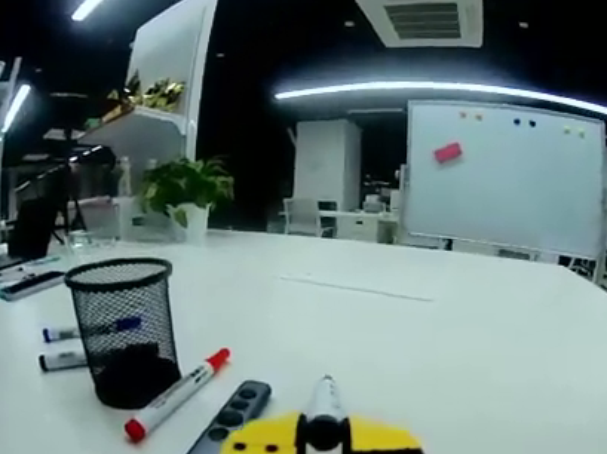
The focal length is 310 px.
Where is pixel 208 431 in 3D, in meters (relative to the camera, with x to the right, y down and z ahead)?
(-0.060, 0.120, 0.153)

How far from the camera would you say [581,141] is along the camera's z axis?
864mm

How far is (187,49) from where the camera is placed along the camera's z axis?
4.429 feet

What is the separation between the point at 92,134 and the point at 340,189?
4972 mm

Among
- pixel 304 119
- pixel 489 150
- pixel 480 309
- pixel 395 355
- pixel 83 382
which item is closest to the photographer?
pixel 83 382

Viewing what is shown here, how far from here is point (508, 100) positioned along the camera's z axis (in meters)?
3.63

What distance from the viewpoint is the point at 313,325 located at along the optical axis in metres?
0.36

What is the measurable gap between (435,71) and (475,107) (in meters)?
2.75

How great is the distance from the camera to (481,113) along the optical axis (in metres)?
1.09

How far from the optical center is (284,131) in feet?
20.31

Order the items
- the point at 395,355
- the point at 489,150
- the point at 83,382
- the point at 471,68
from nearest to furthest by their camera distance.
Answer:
1. the point at 83,382
2. the point at 395,355
3. the point at 489,150
4. the point at 471,68

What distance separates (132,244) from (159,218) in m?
0.15

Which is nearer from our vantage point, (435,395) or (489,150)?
(435,395)

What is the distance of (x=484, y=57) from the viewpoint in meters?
2.61

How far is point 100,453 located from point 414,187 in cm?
132.2

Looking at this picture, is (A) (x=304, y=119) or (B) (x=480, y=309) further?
(A) (x=304, y=119)

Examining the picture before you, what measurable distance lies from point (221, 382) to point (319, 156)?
606.9 centimetres

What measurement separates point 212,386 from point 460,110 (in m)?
1.33

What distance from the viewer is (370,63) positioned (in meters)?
3.35

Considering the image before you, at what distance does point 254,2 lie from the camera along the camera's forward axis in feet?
7.42

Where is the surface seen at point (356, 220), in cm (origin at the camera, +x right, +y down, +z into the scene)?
(57.9, -7.7, 337.6)

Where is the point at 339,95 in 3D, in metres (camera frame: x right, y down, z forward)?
(0.566, -2.255, 4.993)

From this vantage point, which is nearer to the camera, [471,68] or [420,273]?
[420,273]
